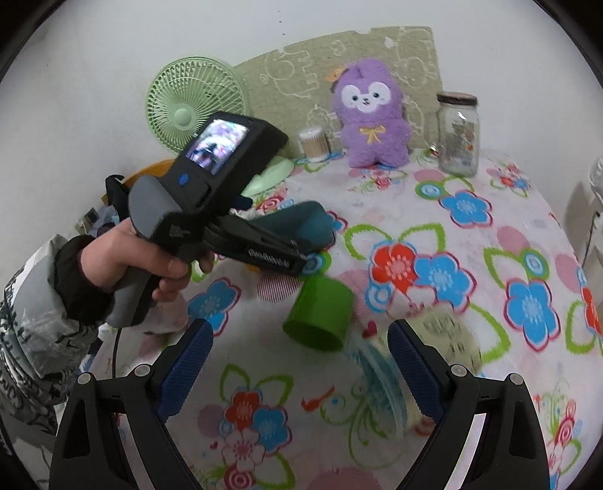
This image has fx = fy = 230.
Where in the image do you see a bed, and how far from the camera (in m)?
I can't answer that: there isn't a bed in the photo.
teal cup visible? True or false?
true
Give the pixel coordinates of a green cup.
(320, 315)
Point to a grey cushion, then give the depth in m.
I can't tell, because I don't see any grey cushion.
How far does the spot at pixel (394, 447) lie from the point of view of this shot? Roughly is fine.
0.12 meters
